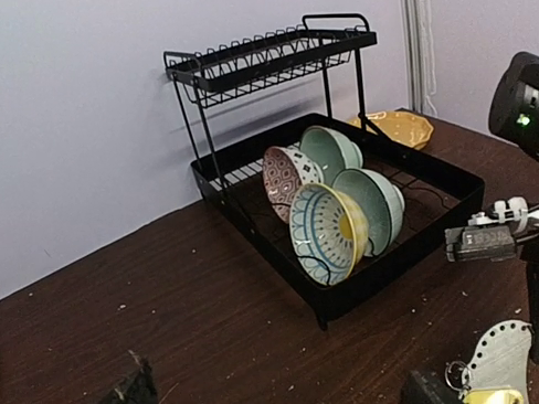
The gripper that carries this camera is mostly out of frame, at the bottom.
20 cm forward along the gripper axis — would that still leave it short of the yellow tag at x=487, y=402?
No.
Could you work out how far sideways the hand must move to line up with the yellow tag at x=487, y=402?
It's 16.2 cm to the right.
